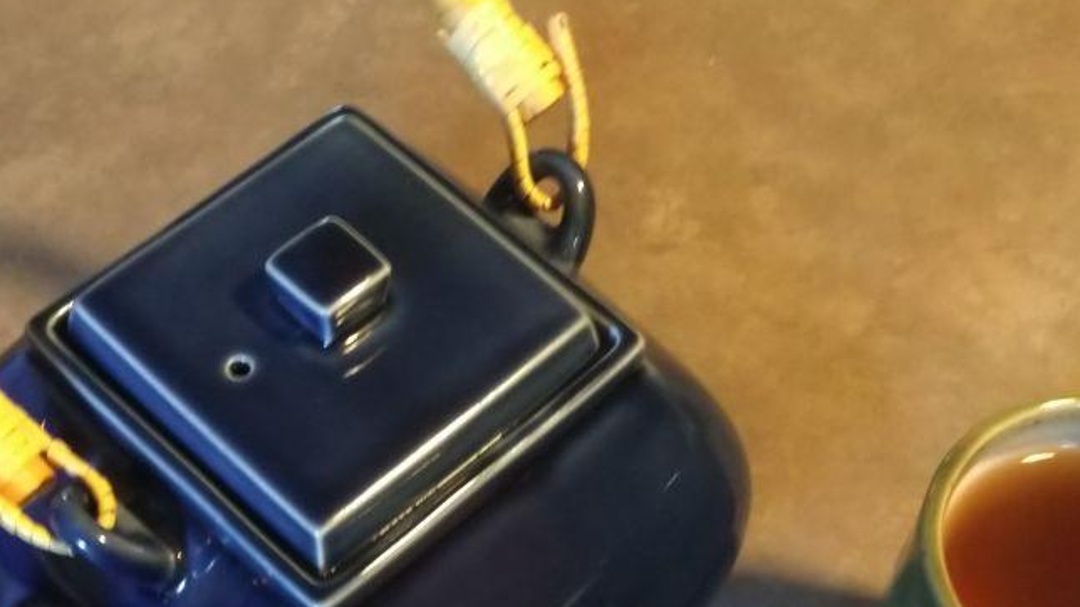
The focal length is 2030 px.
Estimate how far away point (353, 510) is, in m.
0.34
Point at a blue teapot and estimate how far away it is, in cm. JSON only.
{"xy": [309, 522], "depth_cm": 34.3}
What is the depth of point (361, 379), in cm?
35.4
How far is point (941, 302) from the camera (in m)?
0.49
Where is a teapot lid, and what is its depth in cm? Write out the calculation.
Position in the image: (334, 346)
Edges: (51, 349), (631, 332)
Size in the image = sqrt((631 - 51)**2 + (349 - 332)**2) = 580 px
True size ~ 10.2 cm
Distance from the camera = focal length * true size / size in the image = 2030 * 10.2 / 580 = 35.7 cm
